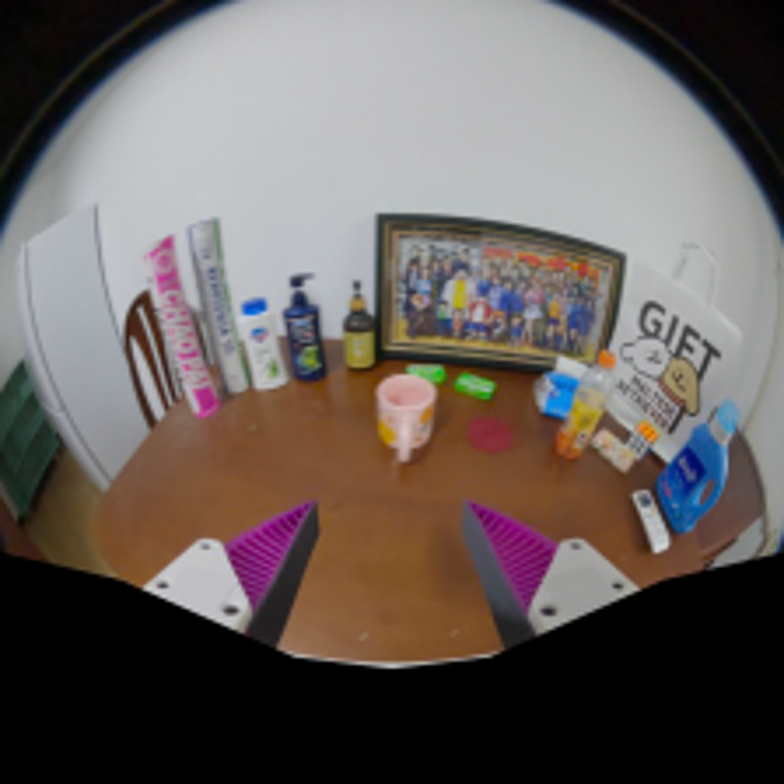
Question: Would a robot that believes the pink cup is further left than the white bottle near (260, 348) in this view be mistaken?
1: yes
2: no
Answer: 1

Question: Making a two-panel strip of the pink cup and the white bottle near (260, 348) arranged as they are in the photo, which panel goes on the left, the white bottle near (260, 348) or the pink cup?
1: the white bottle
2: the pink cup
Answer: 1

